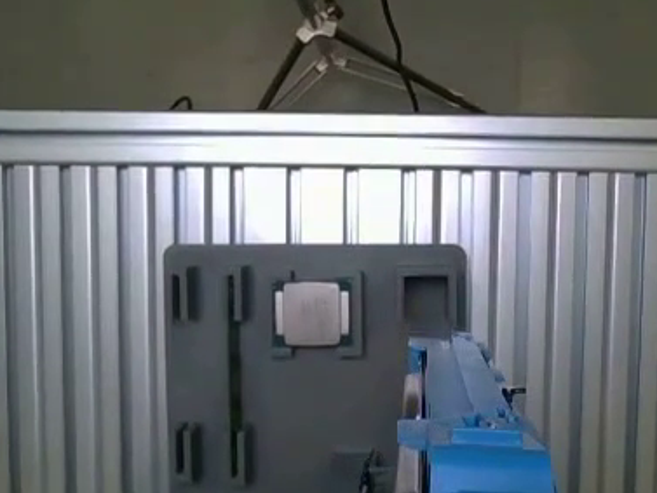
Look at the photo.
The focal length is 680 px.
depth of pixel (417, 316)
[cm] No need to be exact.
46 centimetres from the camera.
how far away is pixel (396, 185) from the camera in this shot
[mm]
Approximately 470 millimetres.
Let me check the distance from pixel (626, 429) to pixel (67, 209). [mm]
~421 millimetres
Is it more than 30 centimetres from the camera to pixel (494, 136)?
yes
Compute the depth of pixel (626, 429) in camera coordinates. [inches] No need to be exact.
Around 18 inches.
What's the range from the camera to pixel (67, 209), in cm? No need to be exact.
Looks like 50 centimetres.
